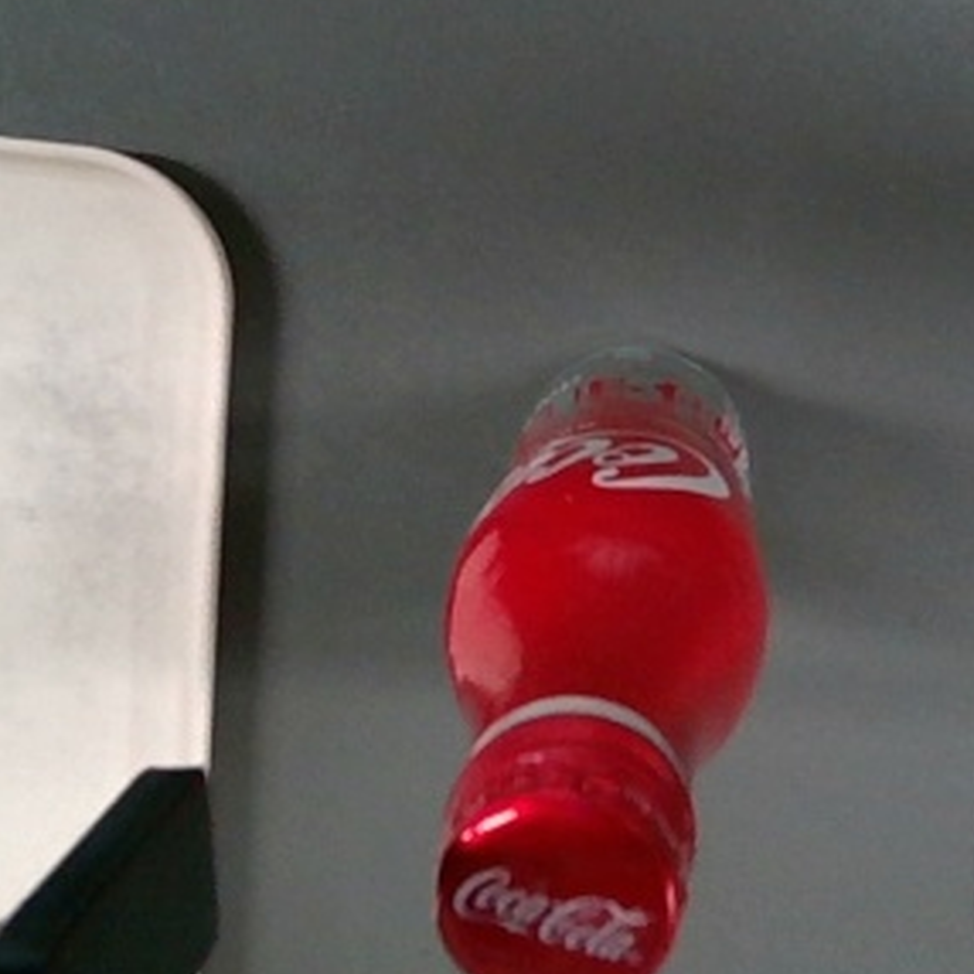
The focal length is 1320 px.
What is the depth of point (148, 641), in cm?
31.5
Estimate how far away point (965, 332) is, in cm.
30.7
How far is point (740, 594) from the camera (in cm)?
18.7
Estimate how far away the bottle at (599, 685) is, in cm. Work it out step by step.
Real span: about 4.3 cm
Edge pixels: (453, 682), (755, 690)
Span in pixels = sqrt((755 - 453)^2 + (690 - 682)^2) = 302 px
Distance from the camera = focal length * real span / span in pixels = 1320 * 4.3 / 302 = 18.8 cm
